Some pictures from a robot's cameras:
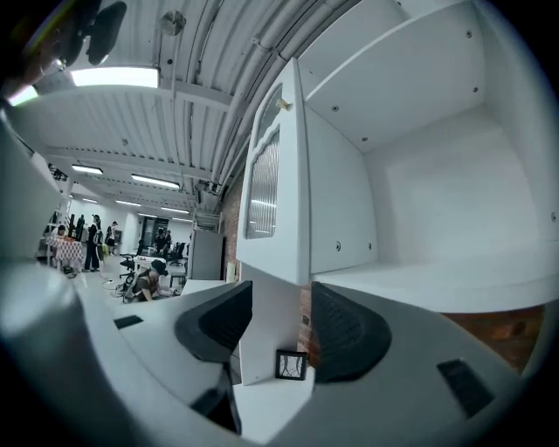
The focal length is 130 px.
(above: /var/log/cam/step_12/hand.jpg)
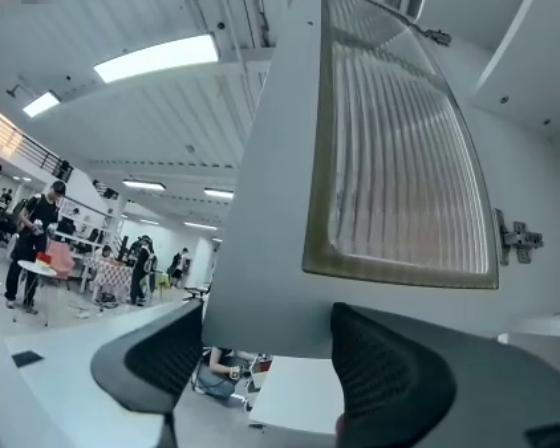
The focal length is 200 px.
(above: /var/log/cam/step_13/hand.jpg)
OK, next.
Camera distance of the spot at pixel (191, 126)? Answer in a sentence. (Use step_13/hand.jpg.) The spot at pixel (191, 126) sits about 225.0 cm away.
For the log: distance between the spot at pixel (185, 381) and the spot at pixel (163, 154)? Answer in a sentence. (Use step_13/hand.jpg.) They're about 368.7 cm apart.
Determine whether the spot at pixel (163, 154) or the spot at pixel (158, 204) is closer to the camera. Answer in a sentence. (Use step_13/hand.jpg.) The spot at pixel (163, 154) is closer.
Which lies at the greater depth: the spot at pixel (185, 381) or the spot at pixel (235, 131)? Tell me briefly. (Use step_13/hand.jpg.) Farther: the spot at pixel (235, 131)
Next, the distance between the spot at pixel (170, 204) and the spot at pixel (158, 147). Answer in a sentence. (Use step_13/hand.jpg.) That's roughly 183.2 cm.
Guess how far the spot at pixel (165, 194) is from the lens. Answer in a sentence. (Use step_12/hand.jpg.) It's 321.9 cm away.
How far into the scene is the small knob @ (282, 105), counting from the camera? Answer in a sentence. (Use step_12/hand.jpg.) It's roughly 21.8 cm from the lens.
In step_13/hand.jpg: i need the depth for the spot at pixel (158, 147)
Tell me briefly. Roughly 278.9 cm from the viewpoint.
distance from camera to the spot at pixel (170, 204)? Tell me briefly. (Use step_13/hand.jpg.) 432.4 cm from the camera.
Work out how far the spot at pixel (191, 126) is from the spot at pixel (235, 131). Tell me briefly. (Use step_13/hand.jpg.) Around 59.6 cm, point to point.
